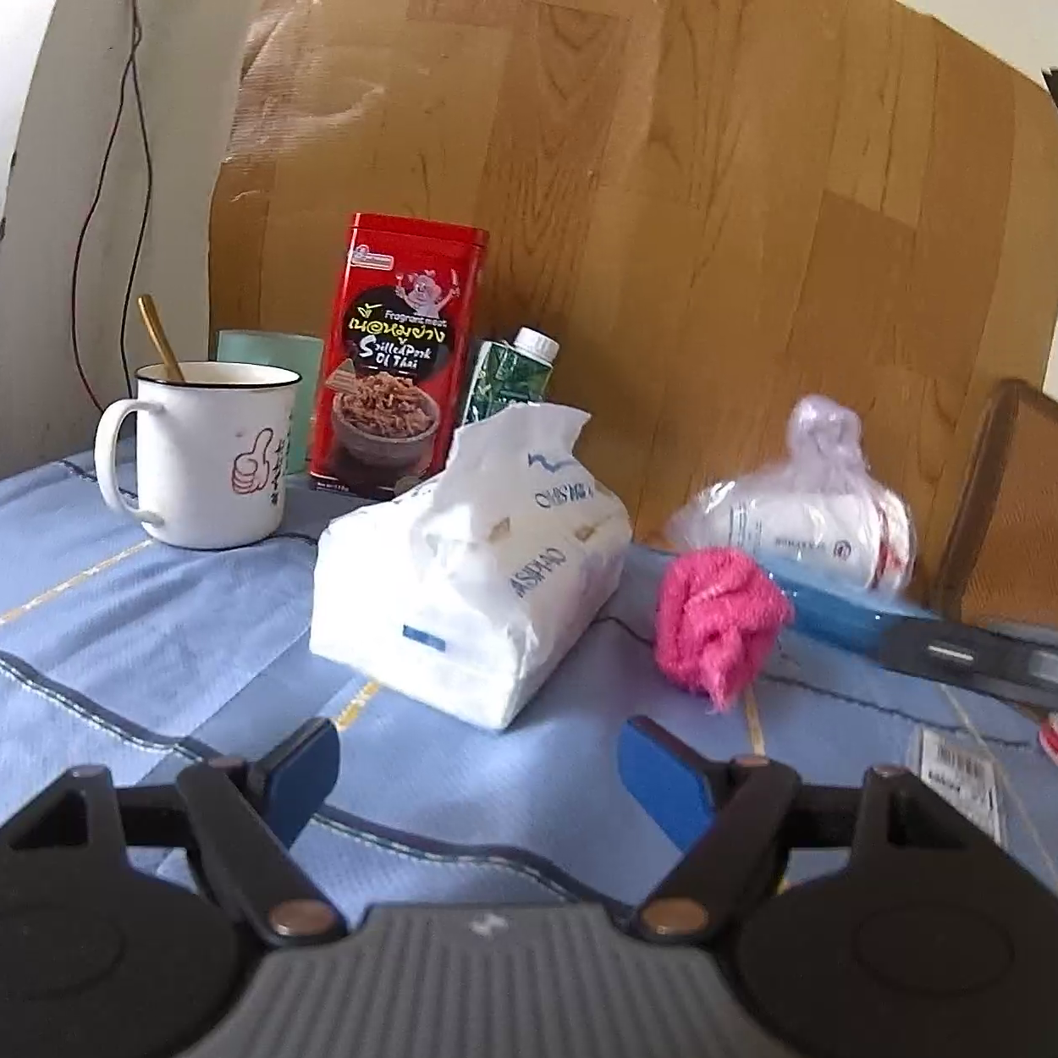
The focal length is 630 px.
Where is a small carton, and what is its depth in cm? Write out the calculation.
Location: (511, 382)
Endpoints: (472, 370), (547, 391)
Span in the image = √((547 - 472)² + (391 - 370)²) = 78 px
Real span ≈ 4.7 cm
Distance = focal length · real span / span in the image = 630 · 4.7 / 78 = 38.0 cm
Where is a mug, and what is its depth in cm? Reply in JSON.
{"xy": [202, 458], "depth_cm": 27.0}
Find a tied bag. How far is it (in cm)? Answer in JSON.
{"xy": [803, 517], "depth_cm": 38.5}
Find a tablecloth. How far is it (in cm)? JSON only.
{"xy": [50, 610], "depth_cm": 21.4}
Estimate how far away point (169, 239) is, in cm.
46.9
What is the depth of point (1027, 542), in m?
0.393
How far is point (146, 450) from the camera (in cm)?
27.1
